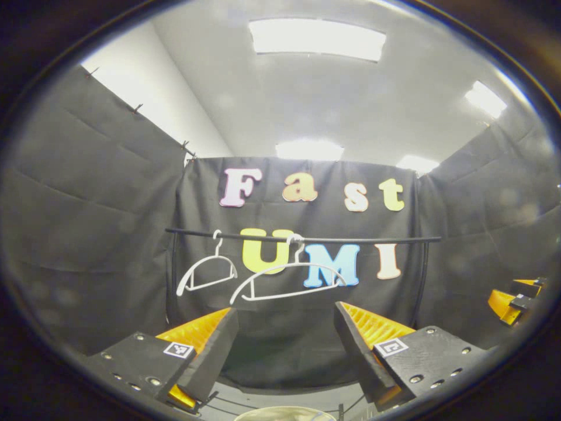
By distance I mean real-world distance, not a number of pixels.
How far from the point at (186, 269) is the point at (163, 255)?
Best guess: 0.21 m.

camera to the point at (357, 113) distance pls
2.03 m or so.

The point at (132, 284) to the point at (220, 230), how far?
Around 0.76 m, point to point.

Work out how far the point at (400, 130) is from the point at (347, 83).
My estimate is 1.07 m.

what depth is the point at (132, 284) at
Estimated at 0.79 m.

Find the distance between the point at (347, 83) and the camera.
1.61 m.

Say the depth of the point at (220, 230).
Close to 1.24 m.

